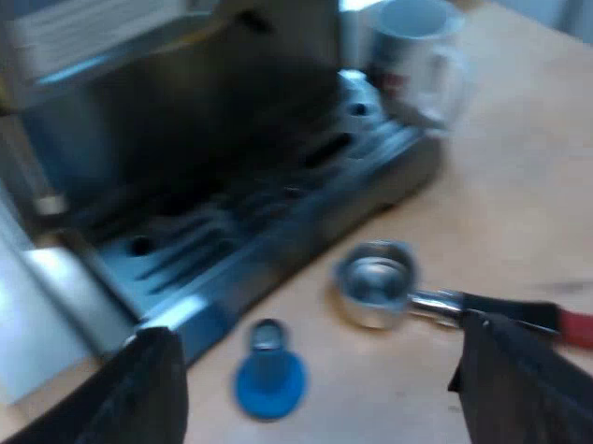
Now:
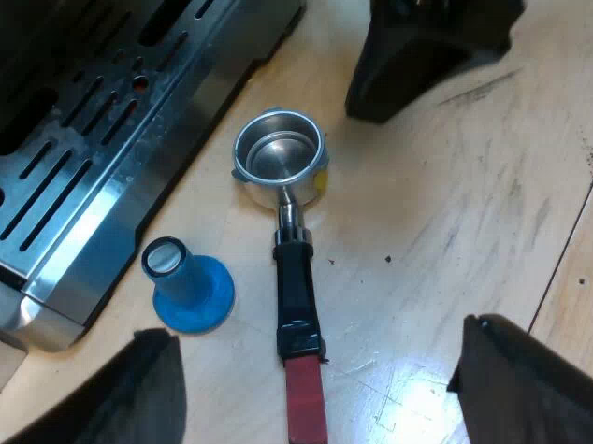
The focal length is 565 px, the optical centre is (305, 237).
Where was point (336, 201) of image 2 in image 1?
[421, 343]
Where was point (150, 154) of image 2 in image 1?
[278, 251]
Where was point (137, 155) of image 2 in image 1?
[265, 248]
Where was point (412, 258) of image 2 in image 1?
hidden
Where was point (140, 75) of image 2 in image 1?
[294, 188]
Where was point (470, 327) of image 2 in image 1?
on the gripper
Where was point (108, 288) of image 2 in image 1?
[202, 350]
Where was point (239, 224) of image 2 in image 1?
[329, 335]
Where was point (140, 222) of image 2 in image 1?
[249, 303]
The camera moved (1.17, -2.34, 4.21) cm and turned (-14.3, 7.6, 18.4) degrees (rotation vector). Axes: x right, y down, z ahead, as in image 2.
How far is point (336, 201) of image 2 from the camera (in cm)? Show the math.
In image 1: (421, 343)
Lens distortion: small
Corrected for the turn = (421, 343) rotated by (14.3, -7.6, -18.4) degrees = (349, 173)
Parallax in y = 173 - 201 = -28 px
Pixels from centre = 173 - 237 = -64 px
Depth = (focal length * move down - pixels from centre * move ahead) / parallax = (565 * (-2.34) - (-64) * 4.21) / (-28) = (-1322.1 - (-269.44)) / (-28) = -1052.66 / (-28) = 37.6 cm
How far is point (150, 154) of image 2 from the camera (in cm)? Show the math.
In image 1: (278, 251)
Lens distortion: small
Corrected for the turn = (278, 251) rotated by (14.3, -7.6, -18.4) degrees = (184, 130)
Parallax in x = 184 - 150 = 34 px
Pixels from centre = 184 - 305 = -121 px
Depth = (focal length * move right - pixels from centre * move ahead) / parallax = (565 * 1.17 - (-121) * 4.21) / 34 = (661.05 - (-509.41)) / 34 = 1170.46 / 34 = 34.4 cm
